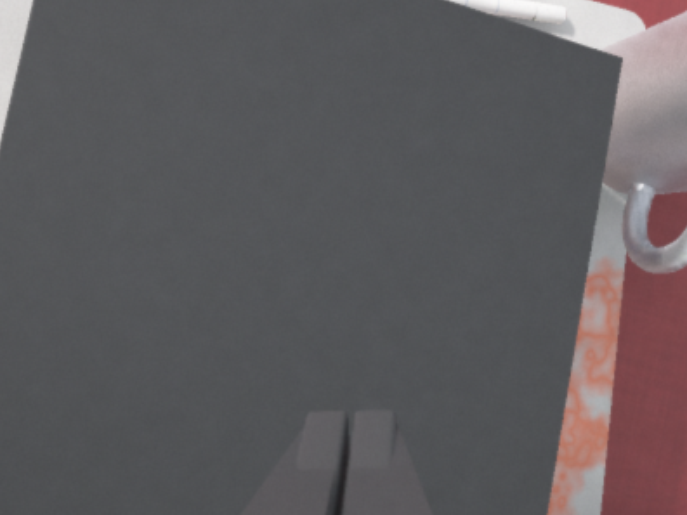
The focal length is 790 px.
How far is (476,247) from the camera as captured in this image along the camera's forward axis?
228mm

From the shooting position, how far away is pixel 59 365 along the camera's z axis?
20.0cm

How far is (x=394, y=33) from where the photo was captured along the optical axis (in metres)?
0.221

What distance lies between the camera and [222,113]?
20.9 centimetres

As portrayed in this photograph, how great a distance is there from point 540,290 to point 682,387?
0.155 meters

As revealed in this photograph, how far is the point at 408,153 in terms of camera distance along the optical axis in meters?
0.222

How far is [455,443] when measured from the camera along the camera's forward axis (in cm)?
22.6

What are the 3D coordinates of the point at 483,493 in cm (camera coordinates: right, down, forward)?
(4.1, 6.8, 22.8)

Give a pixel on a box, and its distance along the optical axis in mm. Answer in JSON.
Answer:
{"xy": [245, 285], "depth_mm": 211}

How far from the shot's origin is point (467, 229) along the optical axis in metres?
0.227

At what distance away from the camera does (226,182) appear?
21.0cm

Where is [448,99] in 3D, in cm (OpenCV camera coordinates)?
(3.0, -4.5, 22.5)
